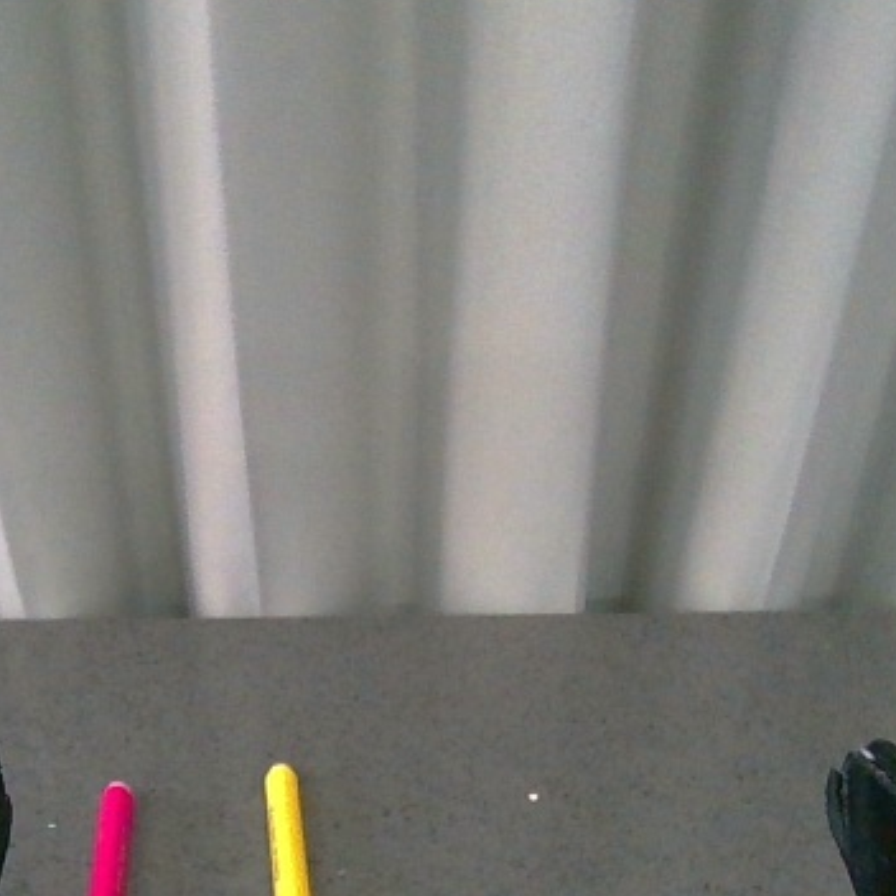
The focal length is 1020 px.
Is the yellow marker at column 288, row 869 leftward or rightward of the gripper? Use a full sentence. Relative to the end effector, the yellow marker at column 288, row 869 falls on the left.
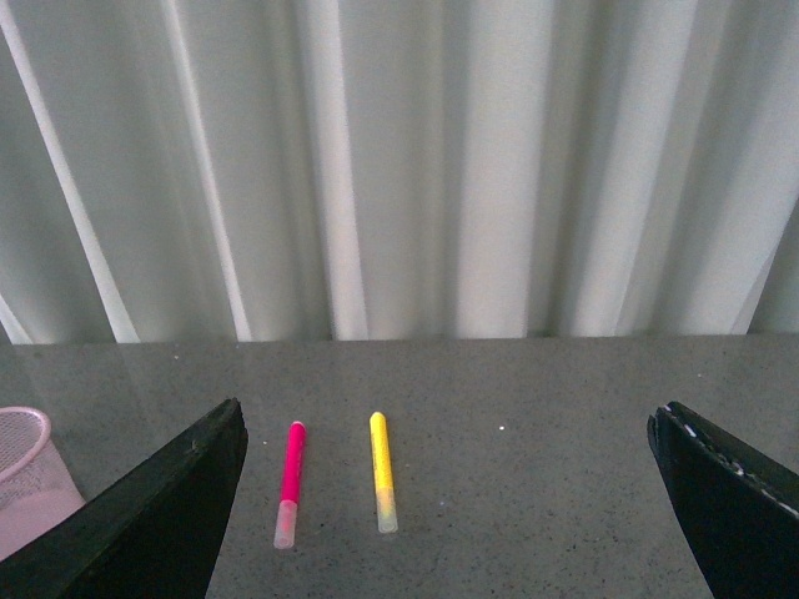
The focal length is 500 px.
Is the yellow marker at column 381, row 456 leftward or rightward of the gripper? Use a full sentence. Relative to the end effector, the yellow marker at column 381, row 456 falls on the left.
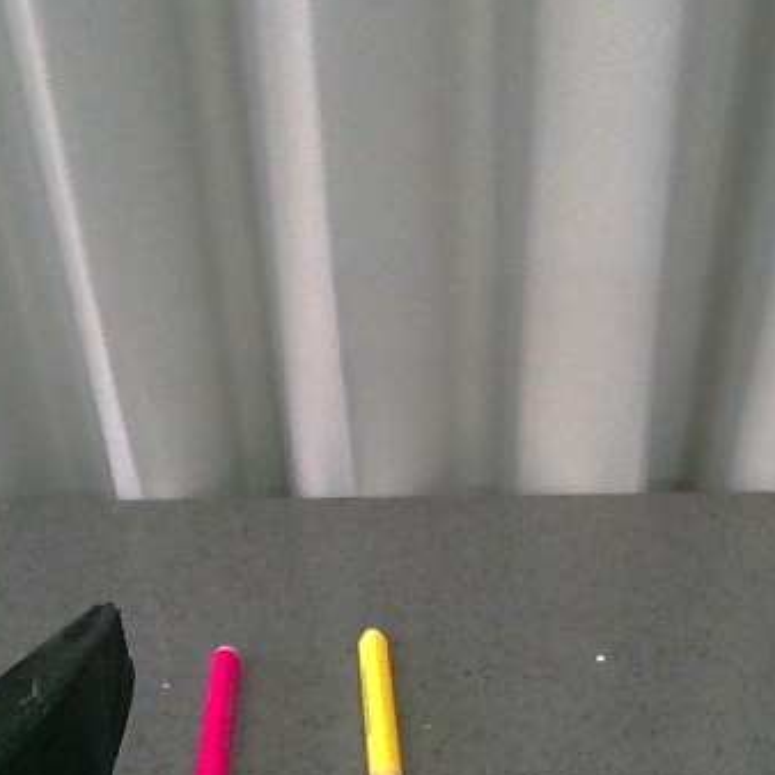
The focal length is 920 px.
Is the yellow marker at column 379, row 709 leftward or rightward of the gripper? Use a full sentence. Relative to the end effector, the yellow marker at column 379, row 709 falls on the left.
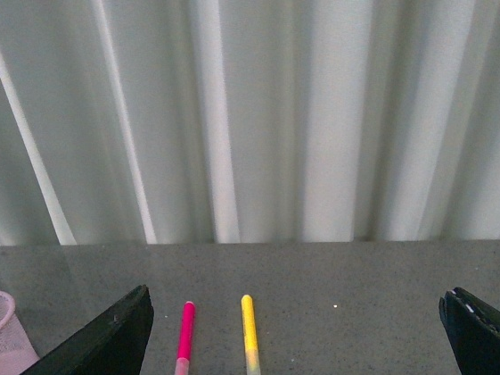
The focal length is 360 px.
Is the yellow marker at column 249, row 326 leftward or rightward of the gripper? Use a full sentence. Relative to the end effector, the yellow marker at column 249, row 326 falls on the left.
